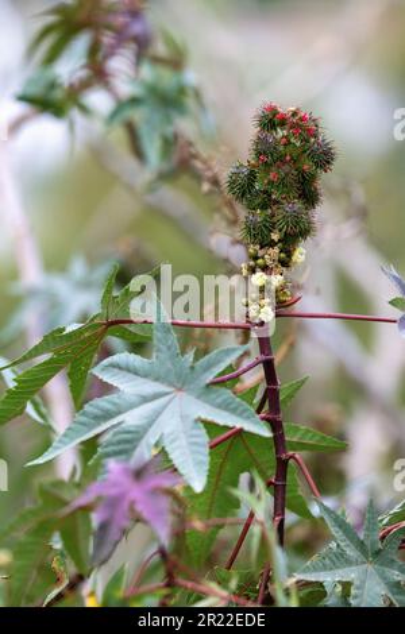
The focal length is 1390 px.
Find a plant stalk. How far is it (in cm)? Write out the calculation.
Location: (277, 435)
Opposite edges: (266, 335), (282, 545)
Size in pixels = √((282 - 266)² + (545 - 335)²) = 211 px
Actual size ≈ 17.8 cm
Depth = focal length × actual size / size in pixels = 1390 × 17.8 / 211 = 117.3 cm
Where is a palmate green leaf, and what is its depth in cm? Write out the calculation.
Location: (164, 406)
Opposite edges: (31, 463), (245, 404)
Size in pixels = √((245 - 31)² + (463 - 404)²) = 222 px
Actual size ≈ 17.7 cm
Depth = focal length × actual size / size in pixels = 1390 × 17.7 / 222 = 110.8 cm
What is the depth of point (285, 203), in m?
1.16
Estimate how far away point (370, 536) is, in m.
1.16
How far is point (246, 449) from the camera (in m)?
1.24
